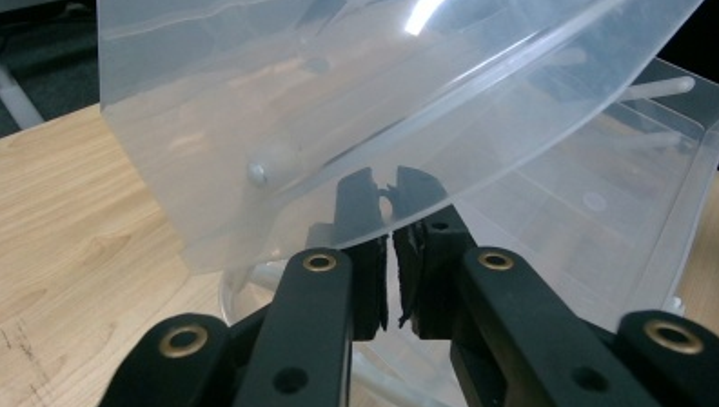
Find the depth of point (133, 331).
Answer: 27.4 cm
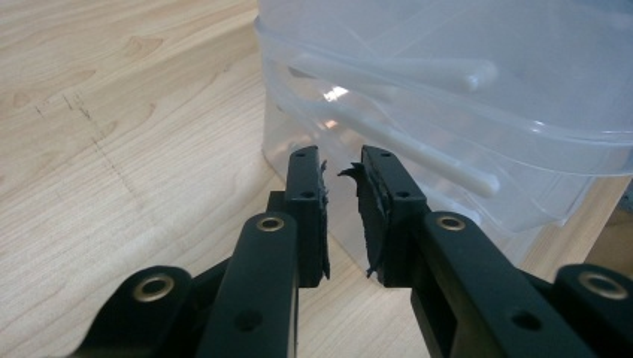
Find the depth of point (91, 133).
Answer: 25.9 cm
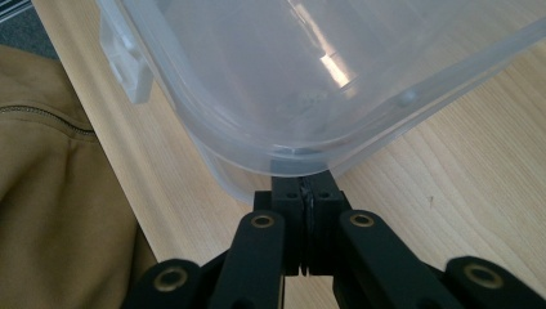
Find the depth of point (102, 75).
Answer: 27.8 cm
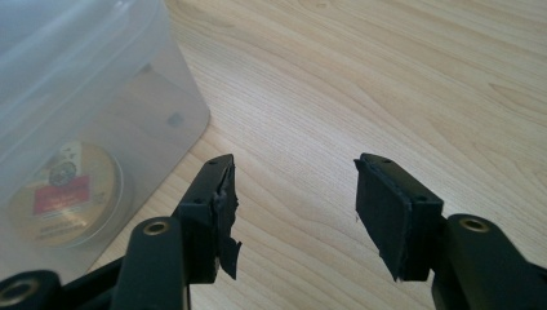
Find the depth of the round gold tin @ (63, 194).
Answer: 13.7 cm
